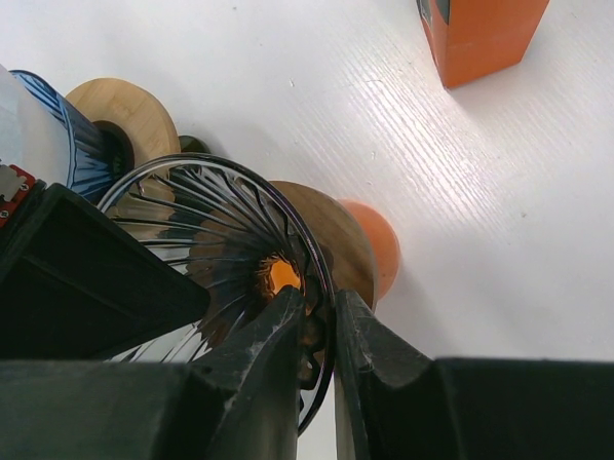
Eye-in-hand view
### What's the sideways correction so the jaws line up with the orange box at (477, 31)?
right by 8.5 centimeters

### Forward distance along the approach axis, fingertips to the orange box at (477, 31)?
14.8 centimeters

